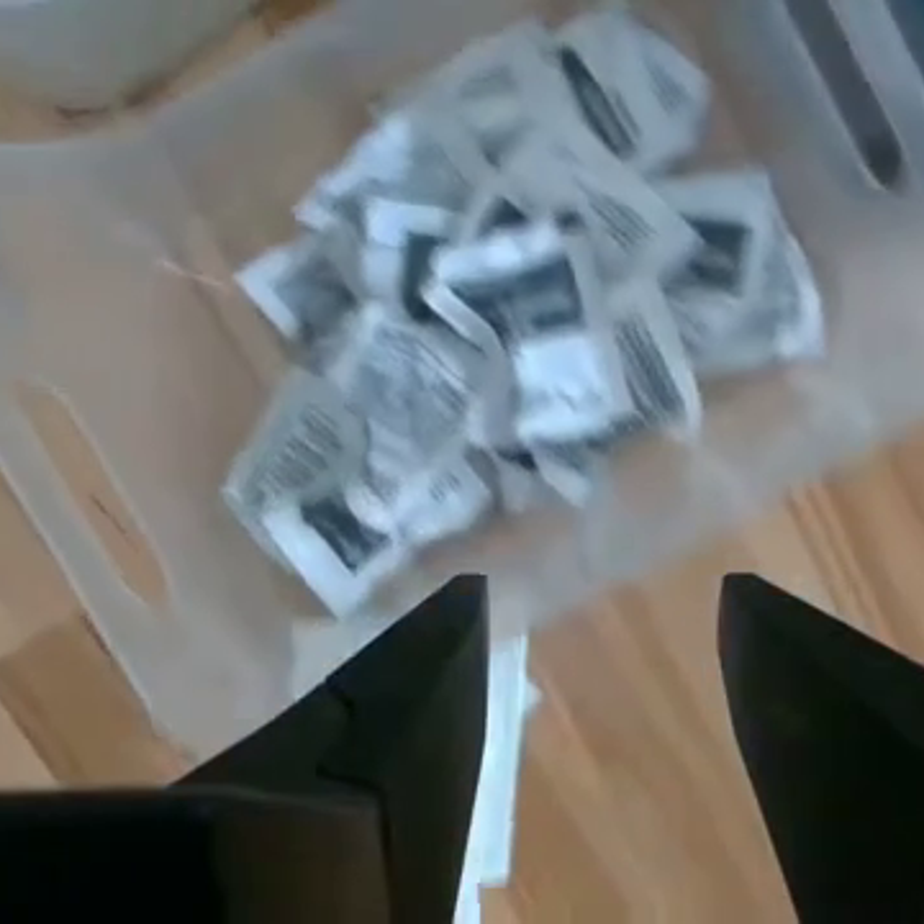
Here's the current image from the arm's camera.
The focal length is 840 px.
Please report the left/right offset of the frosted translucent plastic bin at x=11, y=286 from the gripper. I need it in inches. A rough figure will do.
From here, 6 inches to the left.

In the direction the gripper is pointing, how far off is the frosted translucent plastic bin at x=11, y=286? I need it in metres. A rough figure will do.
Something like 0.14 metres.

